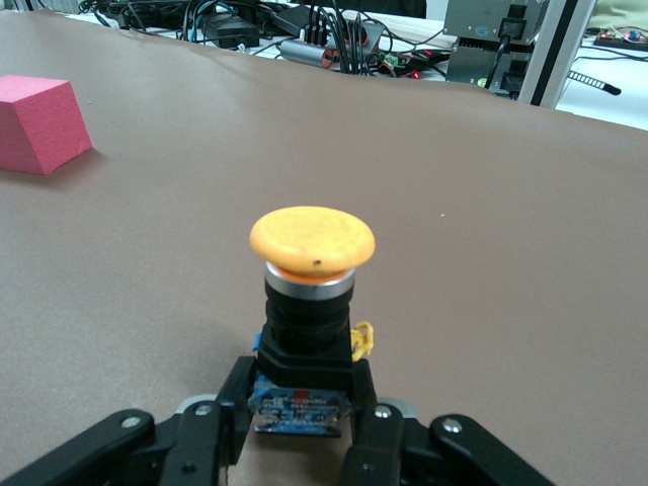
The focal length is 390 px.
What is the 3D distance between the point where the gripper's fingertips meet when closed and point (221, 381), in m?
0.04

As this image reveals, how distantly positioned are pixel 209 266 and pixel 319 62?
1.706ft

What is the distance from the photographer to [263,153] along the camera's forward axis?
36.5cm

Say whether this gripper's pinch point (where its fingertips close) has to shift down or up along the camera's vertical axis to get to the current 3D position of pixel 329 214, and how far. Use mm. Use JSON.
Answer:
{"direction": "up", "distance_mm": 73}

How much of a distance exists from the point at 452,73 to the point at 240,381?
59.4 centimetres

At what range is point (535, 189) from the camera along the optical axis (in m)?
0.33

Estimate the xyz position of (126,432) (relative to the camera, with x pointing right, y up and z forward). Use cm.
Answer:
(-5.4, -5.0, 10.4)

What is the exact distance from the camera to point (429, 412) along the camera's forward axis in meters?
0.17

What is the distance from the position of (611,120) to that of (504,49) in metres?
0.17

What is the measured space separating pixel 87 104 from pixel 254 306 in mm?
398

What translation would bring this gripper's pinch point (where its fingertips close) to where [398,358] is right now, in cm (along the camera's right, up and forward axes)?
(4.5, 0.8, 2.5)

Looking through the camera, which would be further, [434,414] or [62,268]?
[62,268]

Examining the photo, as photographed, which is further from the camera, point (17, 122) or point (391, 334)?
point (17, 122)

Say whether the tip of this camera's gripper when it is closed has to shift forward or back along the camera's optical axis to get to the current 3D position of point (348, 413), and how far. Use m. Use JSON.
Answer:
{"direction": "back", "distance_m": 0.026}

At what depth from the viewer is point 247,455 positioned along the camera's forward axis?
0.15m

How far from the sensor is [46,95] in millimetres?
304

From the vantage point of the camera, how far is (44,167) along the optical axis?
315mm

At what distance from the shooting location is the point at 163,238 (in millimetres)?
259

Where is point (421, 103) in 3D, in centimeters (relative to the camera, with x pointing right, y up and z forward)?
(11.8, 17.9, 48.8)

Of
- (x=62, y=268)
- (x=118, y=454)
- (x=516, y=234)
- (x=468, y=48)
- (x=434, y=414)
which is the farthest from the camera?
(x=468, y=48)

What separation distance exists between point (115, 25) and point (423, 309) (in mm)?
1014

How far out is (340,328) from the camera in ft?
0.42

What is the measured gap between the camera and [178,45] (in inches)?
28.37

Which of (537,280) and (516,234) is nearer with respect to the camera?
(537,280)

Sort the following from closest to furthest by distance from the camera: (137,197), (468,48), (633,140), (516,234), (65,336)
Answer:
(65,336) → (516,234) → (137,197) → (633,140) → (468,48)

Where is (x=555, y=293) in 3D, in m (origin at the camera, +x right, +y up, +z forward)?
(0.134, -0.027, 0.229)

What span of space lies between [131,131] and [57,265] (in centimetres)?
21.3
